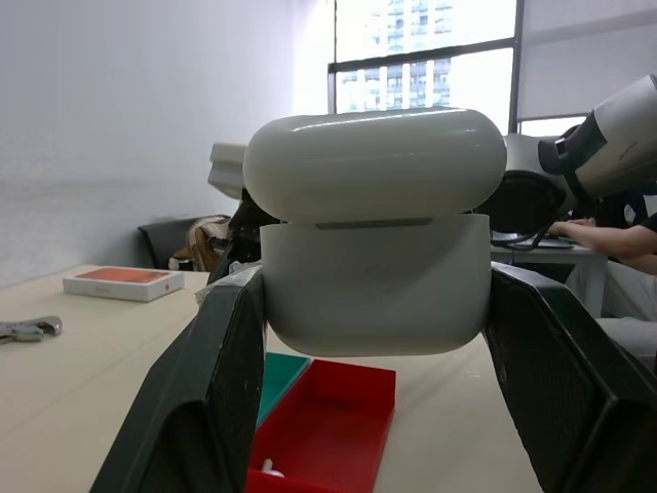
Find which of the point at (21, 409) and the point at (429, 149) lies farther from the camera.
the point at (21, 409)

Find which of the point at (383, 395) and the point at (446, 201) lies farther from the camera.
the point at (383, 395)

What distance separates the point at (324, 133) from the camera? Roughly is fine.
roughly 3 inches

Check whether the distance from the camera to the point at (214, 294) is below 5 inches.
yes

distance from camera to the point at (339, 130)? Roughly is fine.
roughly 3 inches

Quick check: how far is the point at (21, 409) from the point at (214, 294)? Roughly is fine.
roughly 15 inches

